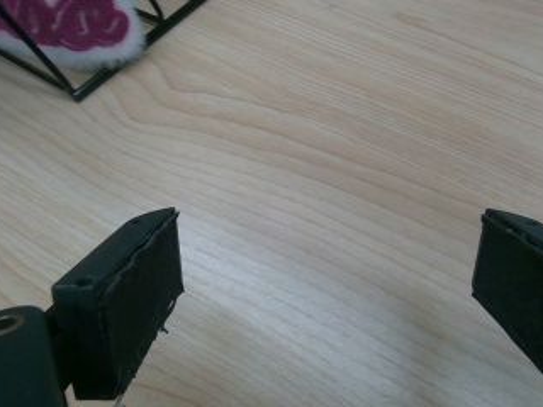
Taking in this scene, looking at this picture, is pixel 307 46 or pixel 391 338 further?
pixel 307 46

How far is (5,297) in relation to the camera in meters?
0.137

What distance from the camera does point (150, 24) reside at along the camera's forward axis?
208mm

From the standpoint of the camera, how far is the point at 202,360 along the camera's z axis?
121mm

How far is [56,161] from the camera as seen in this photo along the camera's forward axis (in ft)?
0.548

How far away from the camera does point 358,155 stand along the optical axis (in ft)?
0.512

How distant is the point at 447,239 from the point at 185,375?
0.103 m

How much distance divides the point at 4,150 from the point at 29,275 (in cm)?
6.7

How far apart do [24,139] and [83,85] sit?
1.46 inches

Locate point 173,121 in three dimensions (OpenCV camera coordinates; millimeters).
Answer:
(-45, -38, 173)

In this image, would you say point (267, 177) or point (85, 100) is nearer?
point (267, 177)

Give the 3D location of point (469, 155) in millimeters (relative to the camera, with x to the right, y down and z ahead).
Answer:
(84, -21, 151)

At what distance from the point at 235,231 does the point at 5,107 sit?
0.135 metres

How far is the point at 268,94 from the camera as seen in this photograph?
17.7 cm

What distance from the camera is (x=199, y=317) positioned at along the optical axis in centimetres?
12.8

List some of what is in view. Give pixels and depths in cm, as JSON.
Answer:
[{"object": "cap", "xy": [75, 21], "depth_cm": 17.9}, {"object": "rack", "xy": [85, 83], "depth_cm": 18.5}]

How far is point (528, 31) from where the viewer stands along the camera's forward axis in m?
0.186

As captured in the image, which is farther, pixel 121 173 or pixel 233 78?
pixel 233 78
